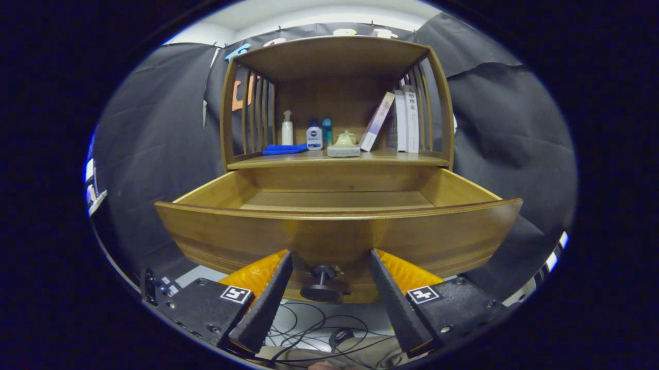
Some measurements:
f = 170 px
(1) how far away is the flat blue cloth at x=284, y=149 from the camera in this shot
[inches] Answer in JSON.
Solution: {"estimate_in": 21.0}
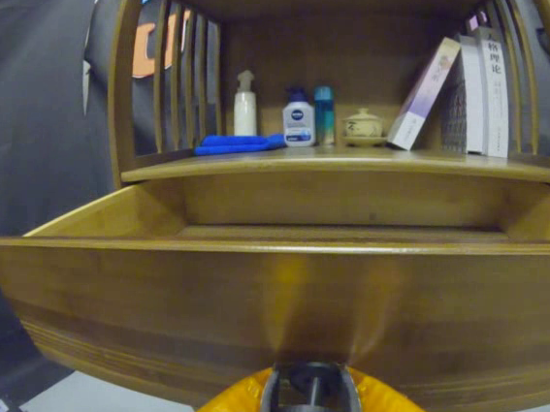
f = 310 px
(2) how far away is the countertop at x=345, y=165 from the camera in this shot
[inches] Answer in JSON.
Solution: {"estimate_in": 11.6}
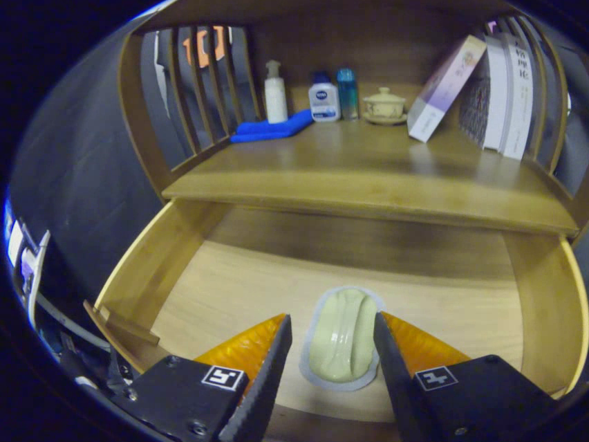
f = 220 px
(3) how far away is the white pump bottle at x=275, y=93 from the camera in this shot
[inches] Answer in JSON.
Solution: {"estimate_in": 16.2}
